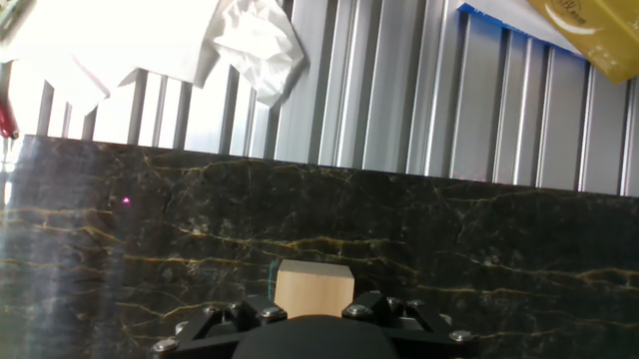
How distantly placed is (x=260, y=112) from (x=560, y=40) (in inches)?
10.36

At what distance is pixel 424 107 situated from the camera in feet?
1.336

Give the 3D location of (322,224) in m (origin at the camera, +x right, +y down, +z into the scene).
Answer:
(0.001, 0.044, 0.398)

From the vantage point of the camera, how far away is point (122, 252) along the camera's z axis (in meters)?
0.392

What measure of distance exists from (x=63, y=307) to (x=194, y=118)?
19.8cm

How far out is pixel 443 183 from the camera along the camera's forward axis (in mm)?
402

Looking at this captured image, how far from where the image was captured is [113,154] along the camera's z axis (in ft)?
1.299

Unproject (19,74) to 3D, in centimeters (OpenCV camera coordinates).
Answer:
(-26.6, -8.9, 39.7)

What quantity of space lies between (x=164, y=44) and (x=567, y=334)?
0.435m

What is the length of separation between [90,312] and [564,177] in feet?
1.422

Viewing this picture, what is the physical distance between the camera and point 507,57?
411 mm

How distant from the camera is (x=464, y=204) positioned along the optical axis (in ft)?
1.317

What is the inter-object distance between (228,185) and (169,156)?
0.058 meters

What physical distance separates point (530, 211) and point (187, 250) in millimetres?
305

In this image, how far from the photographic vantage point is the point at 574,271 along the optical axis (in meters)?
0.401

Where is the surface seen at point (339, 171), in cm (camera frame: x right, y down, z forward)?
(1.6, -0.4, 40.0)

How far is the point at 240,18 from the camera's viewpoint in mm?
396

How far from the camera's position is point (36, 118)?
1.301ft
